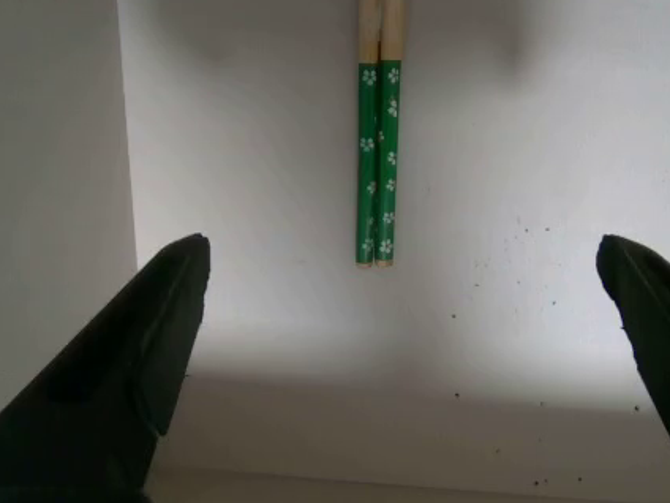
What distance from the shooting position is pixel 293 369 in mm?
233

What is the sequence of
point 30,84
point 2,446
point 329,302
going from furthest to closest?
point 329,302, point 30,84, point 2,446

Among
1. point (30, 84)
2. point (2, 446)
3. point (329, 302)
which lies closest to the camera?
point (2, 446)

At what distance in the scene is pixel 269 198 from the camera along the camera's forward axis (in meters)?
0.203

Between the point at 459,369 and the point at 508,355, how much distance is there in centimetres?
2.3

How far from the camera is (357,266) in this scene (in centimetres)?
21.2

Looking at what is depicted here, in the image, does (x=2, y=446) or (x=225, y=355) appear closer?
(x=2, y=446)

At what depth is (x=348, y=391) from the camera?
237 millimetres

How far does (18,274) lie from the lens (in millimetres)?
149

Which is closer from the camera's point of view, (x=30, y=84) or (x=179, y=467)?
(x=30, y=84)

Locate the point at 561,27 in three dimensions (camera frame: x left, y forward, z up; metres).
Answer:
(-0.078, 0.174, 0.077)

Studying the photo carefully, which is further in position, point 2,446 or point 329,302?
point 329,302

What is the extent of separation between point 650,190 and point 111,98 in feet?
0.658

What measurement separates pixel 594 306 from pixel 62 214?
7.99 inches

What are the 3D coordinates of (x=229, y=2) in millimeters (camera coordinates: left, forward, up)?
(35, 176, 83)

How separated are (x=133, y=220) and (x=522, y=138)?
15.2 centimetres

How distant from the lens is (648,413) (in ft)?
0.763

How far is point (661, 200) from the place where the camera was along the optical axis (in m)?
0.195

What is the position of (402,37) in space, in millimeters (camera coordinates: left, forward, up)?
(-23, 177, 73)

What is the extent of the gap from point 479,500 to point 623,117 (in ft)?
0.619

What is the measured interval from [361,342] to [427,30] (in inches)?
5.01

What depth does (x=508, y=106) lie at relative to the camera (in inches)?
7.31

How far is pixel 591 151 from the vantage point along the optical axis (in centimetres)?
19.0
